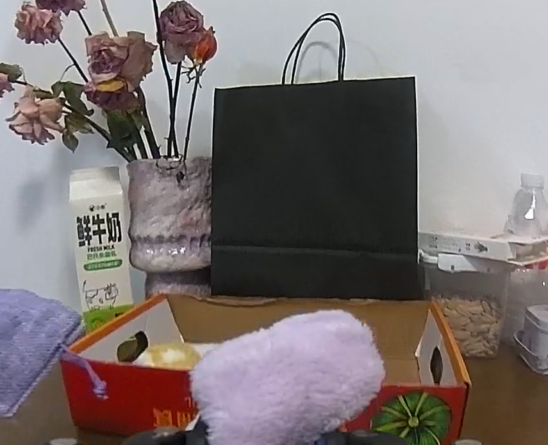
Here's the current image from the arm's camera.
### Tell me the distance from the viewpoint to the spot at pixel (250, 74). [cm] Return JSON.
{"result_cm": 67.6}

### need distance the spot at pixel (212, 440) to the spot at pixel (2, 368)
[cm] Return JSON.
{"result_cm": 16.3}

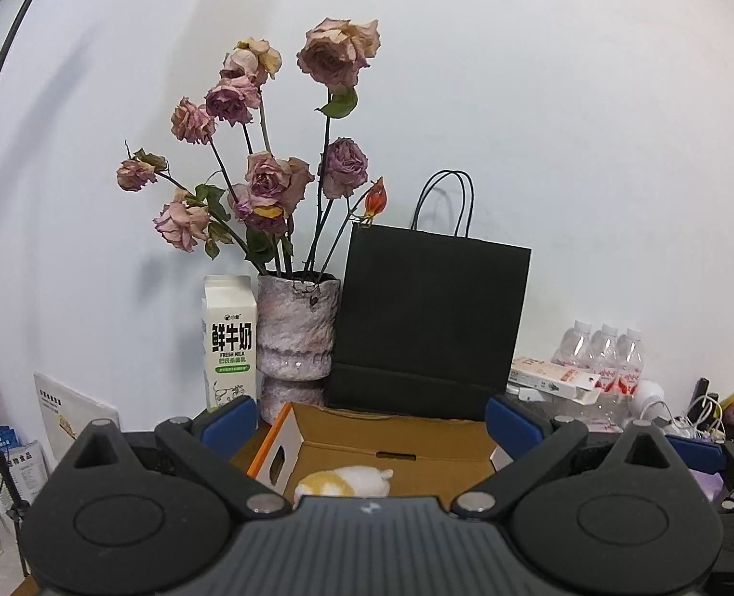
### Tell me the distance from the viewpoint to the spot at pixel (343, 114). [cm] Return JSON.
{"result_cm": 32.0}

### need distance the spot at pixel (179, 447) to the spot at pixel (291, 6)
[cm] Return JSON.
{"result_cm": 78.3}

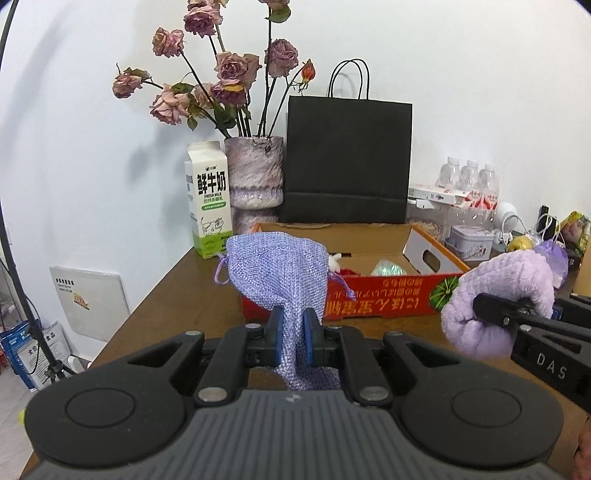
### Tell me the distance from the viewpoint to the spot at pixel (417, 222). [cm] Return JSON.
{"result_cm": 57.5}

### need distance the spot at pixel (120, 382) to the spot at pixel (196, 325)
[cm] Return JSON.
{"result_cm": 31.4}

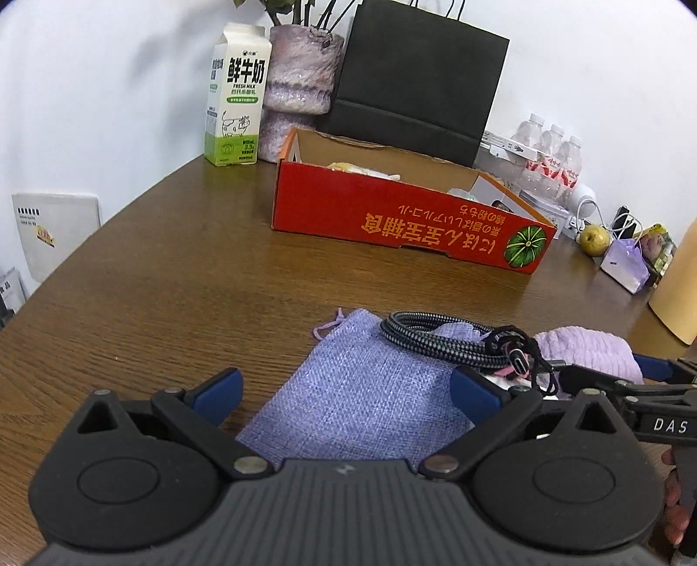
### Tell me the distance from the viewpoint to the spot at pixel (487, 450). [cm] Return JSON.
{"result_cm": 6.3}

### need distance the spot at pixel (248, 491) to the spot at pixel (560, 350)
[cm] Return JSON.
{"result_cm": 20.1}

